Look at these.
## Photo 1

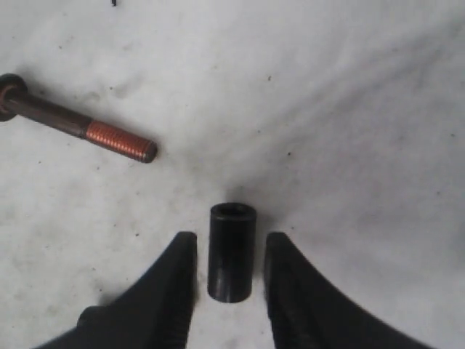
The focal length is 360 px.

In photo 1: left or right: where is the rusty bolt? left
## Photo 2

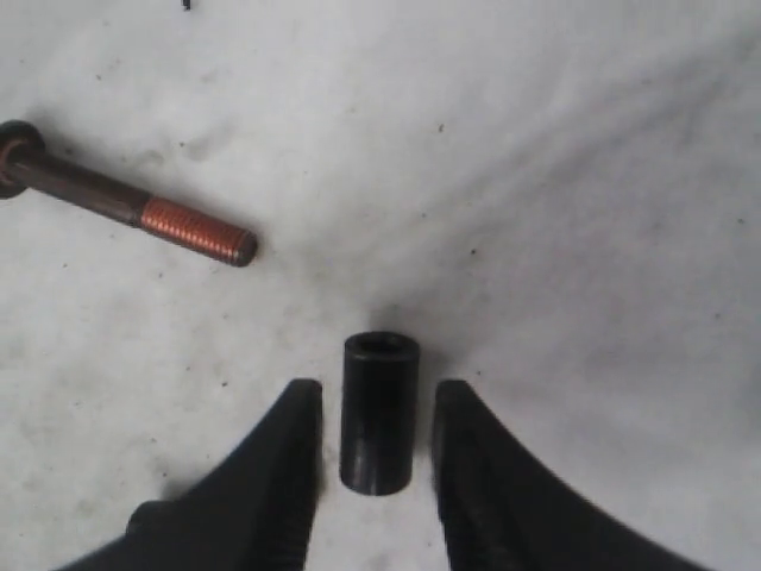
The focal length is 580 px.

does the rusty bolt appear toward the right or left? left
